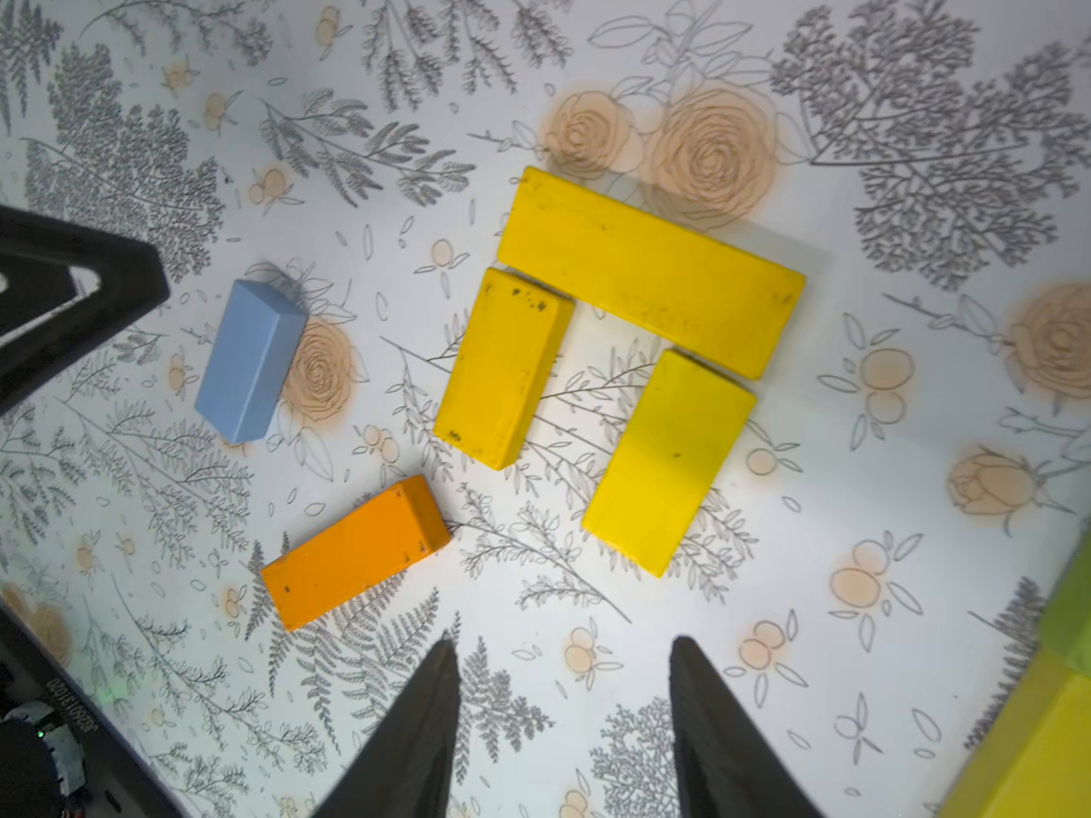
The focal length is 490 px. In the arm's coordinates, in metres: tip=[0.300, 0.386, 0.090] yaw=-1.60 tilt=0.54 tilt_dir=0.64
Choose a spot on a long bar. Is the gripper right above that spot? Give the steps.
Long bar: at (652, 271)
Going straight down, the gripper lands at: (626, 553)
Gap right in the image: about 0.007 m
Gap up in the image: about 0.080 m
Image right, in the arm's axes = (cos(yaw), sin(yaw)) = (cos(-1.60), sin(-1.60)) = (-0.029, -1.000)
Image up, in the arm's axes = (-sin(yaw), cos(yaw)) = (1.000, -0.029)
Move = gap right * image right + gap up * image up = 0.007 * (-0.029, -1.000) + 0.080 * (1.000, -0.029) = (0.080, -0.009) m
Target = tip + move = (0.300, 0.386) + (0.080, -0.009) = (0.380, 0.377) m
Length of the move = sqrt(0.080^2 + (-0.009)^2) = 0.081 m
Lined up (within 0.02 m)? 0.081 >= 0.02, so no
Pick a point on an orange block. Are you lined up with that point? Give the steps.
Orange block: at (357, 551)
Going straight down, the gripper lands at: (626, 553)
Gap right in the image: about -0.107 m
Gap up in the image: about -0.015 m
Image right, in the arm's axes = (cos(yaw), sin(yaw)) = (cos(-1.60), sin(-1.60)) = (-0.029, -1.000)
Image up, in the arm's axes = (-sin(yaw), cos(yaw)) = (1.000, -0.029)
Move = gap right * image right + gap up * image up = -0.107 * (-0.029, -1.000) + (-0.015) * (1.000, -0.029) = (-0.012, 0.107) m
Target = tip + move = (0.300, 0.386) + (-0.012, 0.107) = (0.288, 0.493) m
Length of the move = sqrt((-0.012)^2 + 0.107^2) = 0.108 m
Lined up (within 0.02 m)? 0.108 >= 0.02, so no
